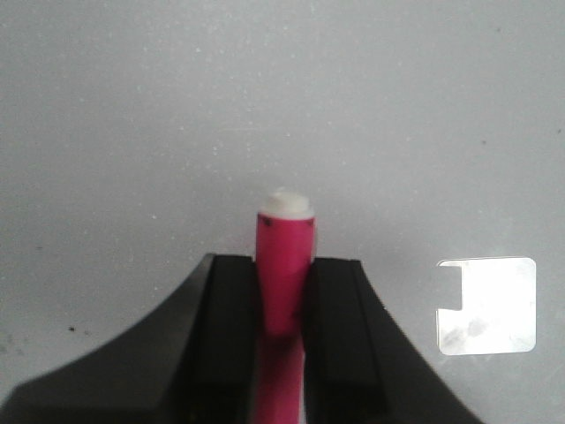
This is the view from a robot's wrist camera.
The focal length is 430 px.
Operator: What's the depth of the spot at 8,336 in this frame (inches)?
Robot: 5.2 in.
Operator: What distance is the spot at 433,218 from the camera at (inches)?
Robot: 5.1 in.
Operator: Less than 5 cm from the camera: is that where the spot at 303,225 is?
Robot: No.
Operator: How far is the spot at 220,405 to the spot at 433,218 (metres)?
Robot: 0.083 m.
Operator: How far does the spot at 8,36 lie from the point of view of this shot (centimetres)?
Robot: 12.5 cm.
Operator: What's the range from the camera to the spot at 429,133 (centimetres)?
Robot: 12.6 cm.
